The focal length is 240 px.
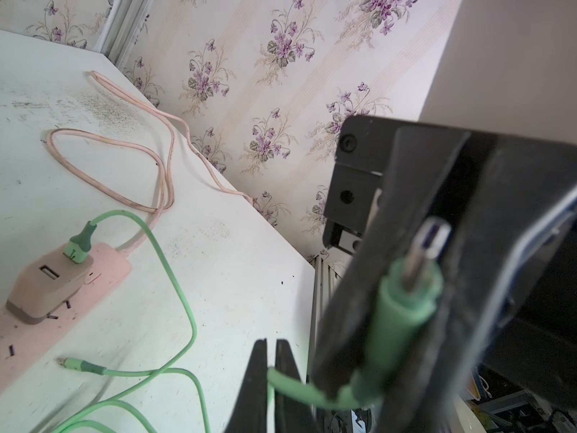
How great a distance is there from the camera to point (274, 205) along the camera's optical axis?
690 mm

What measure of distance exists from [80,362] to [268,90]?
1.892 ft

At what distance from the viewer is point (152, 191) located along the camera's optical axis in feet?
1.261

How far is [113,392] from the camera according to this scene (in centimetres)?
20.4

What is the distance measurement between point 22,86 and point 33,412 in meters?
0.396

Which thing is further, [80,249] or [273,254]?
[273,254]

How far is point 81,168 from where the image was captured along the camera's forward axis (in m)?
0.312

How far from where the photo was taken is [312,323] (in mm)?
493

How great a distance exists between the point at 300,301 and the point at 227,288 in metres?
0.191

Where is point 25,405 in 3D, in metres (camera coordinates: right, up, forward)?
(-0.190, -0.128, 0.164)

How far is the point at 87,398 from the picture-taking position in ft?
0.623

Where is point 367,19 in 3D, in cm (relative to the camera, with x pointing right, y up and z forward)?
(16.4, 38.8, 51.8)

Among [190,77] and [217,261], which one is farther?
[190,77]

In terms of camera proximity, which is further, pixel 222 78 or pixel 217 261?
pixel 222 78

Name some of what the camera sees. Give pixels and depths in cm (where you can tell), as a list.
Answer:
- green cable (299,389)
- pink adapter (50,280): 16.0 cm
- loose green plug (80,364): 19.8 cm

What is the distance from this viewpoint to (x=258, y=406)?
63 mm

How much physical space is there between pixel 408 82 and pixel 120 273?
62.8cm

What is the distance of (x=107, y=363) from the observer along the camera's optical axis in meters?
0.213
